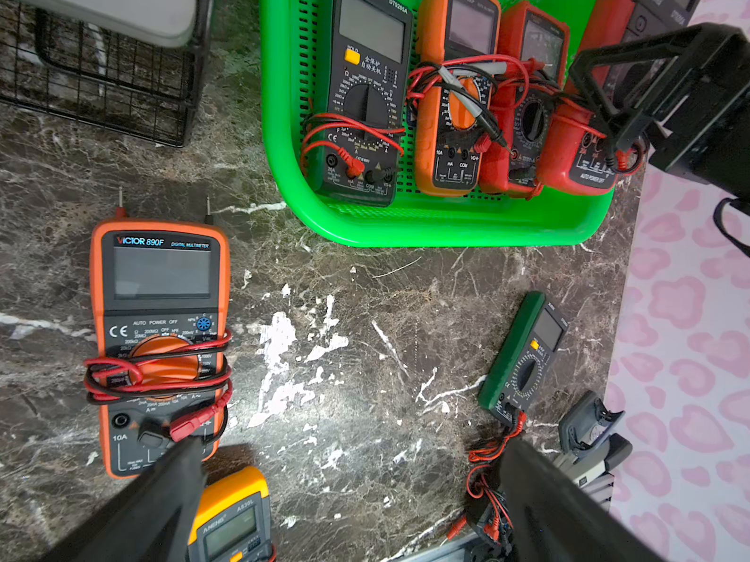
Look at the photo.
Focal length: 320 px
Which side of the black multimeter @ 531,344, left or right from the camera's view, is farther from the orange multimeter @ 159,265 for a hand to reach in?
(A) right
(B) left

A

Suppose a radar at the camera lens pinged once. Would the echo off the orange multimeter @ 159,265 arrive before the echo off the red multimeter @ 534,36?
(A) yes
(B) no

A

Suppose a bug flipped the camera feed horizontally. Would the black multimeter @ 531,344 then show up to the left or right of the orange multimeter @ 159,265?
(A) left
(B) right

A

